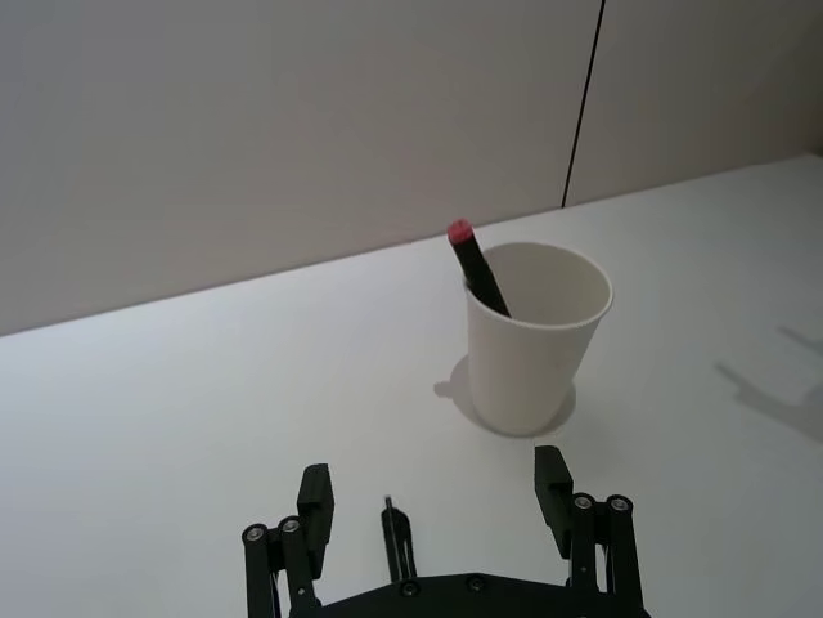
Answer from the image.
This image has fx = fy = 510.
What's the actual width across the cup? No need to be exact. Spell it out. Eight centimetres
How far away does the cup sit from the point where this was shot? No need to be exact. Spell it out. Thirty-two centimetres
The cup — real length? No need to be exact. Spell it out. Fourteen centimetres
